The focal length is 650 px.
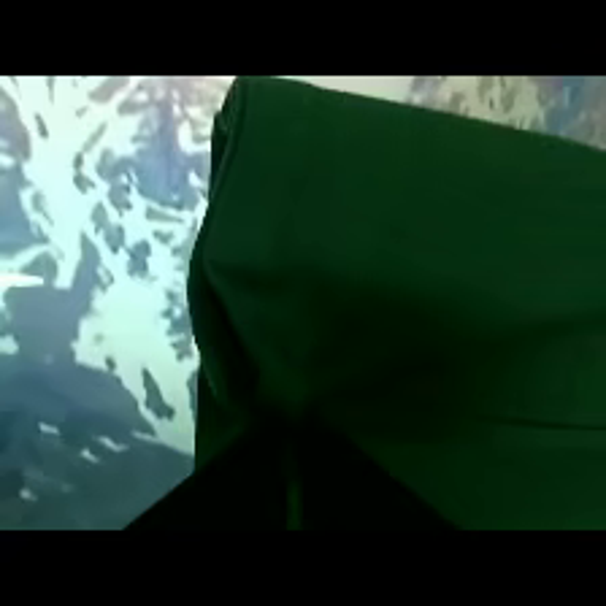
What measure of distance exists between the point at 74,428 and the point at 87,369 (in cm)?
2.1

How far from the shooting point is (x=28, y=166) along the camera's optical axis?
192 millimetres

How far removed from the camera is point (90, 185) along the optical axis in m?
0.198

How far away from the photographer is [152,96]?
0.645ft

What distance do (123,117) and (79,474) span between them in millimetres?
118

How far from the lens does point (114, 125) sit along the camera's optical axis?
19.6 cm

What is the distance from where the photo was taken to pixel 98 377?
21.3 centimetres

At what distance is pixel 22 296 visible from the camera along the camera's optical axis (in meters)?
0.201

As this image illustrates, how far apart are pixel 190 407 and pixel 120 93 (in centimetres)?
10.5

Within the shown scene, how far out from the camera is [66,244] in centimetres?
20.0

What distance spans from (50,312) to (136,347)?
29mm

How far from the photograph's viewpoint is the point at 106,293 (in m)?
0.207

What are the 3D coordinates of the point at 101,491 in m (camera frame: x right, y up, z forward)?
(-0.062, -0.061, 0.223)

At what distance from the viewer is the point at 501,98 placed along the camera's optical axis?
0.228 meters

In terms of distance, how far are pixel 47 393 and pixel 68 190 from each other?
0.066 m

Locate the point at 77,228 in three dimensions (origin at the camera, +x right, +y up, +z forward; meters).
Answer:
(-0.063, 0.026, 0.200)

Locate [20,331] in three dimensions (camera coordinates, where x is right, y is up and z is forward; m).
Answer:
(-0.082, -0.006, 0.203)
